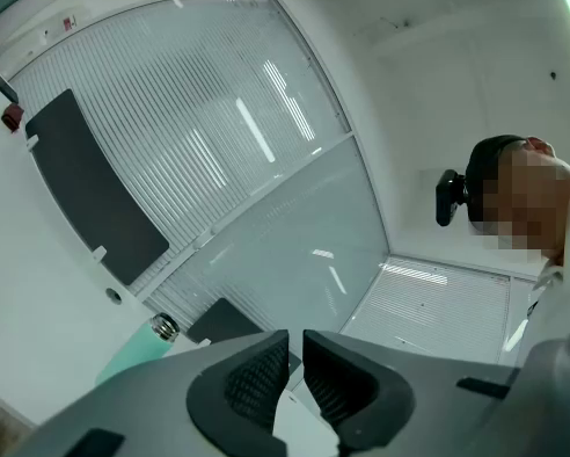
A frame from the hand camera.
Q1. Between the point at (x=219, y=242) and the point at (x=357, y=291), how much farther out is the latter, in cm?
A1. Approximately 63.8 cm.

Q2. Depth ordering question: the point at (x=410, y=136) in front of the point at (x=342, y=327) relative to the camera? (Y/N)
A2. N.

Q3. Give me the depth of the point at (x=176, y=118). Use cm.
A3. Approximately 62.9 cm.

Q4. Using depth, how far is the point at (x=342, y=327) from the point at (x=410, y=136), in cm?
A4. Approximately 224.9 cm.

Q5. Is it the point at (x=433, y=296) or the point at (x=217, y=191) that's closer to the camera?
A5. The point at (x=217, y=191).

